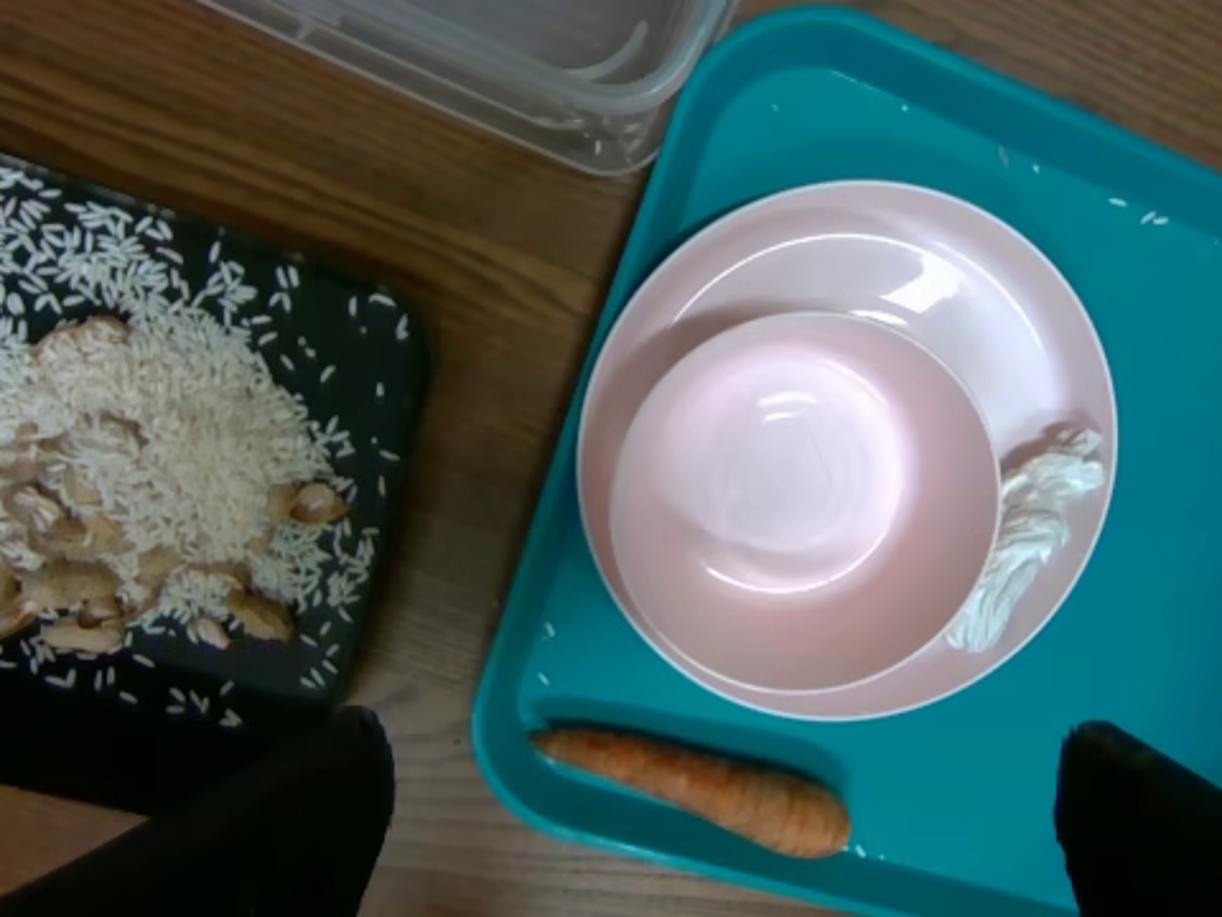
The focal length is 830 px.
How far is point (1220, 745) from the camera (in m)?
0.342
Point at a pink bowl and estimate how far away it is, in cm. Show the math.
Position in the image: (808, 462)
Opposite edges: (612, 503), (999, 503)
Span in the image = 999 - 612 = 387 px
True span ≈ 12.4 cm
Distance = focal length * true span / span in the image = 830 * 12.4 / 387 = 26.6 cm
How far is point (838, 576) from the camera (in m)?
0.300
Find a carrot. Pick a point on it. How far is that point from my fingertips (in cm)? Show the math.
Where the fingertips would meet: pixel (719, 753), depth ≈ 9.5 cm
Carrot: pixel (757, 801), depth ≈ 30.3 cm
Ahead = object depth - fingertip depth = 30.3 - 9.5 = 20.8 cm
Right of the fingertips ≈ 1.2 cm
Down from the fingertips ≈ 9.1 cm
Distance = sqrt(ahead^2 + right^2 + down^2) = sqrt(20.8^2 + 1.2^2 + 9.1^2) = 22.7 cm
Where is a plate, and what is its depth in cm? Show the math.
Position in the image: (887, 253)
Opposite edges: (579, 450), (1116, 450)
Span in the image = 1116 - 579 = 537 px
True span ≈ 18.5 cm
Distance = focal length * true span / span in the image = 830 * 18.5 / 537 = 28.6 cm
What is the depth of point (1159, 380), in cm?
30.7
